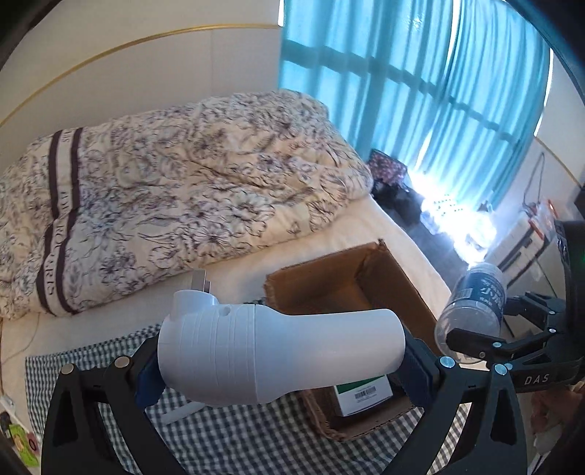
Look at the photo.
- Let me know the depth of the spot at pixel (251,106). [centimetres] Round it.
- ~62 centimetres
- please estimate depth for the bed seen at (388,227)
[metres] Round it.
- ~0.61 metres
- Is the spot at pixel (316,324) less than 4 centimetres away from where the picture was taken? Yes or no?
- no
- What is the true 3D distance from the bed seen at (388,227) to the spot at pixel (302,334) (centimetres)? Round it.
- ~62 centimetres
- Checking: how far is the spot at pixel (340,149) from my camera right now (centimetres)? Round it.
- ~62 centimetres
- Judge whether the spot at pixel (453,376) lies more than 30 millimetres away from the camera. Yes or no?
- yes
